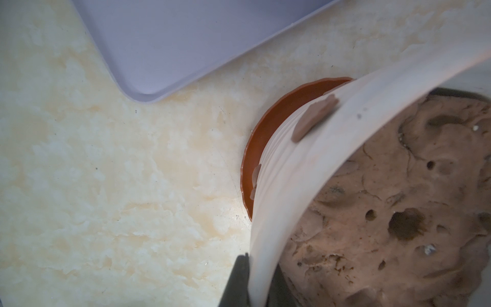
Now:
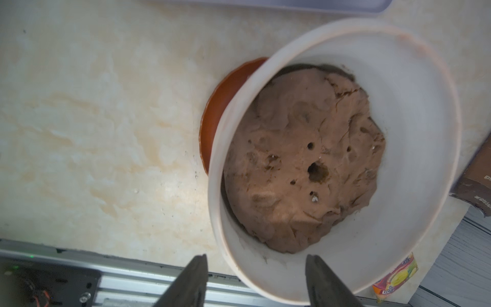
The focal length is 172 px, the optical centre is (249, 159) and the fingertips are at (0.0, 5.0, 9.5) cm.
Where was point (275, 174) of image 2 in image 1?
[352, 274]
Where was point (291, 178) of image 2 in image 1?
[375, 265]
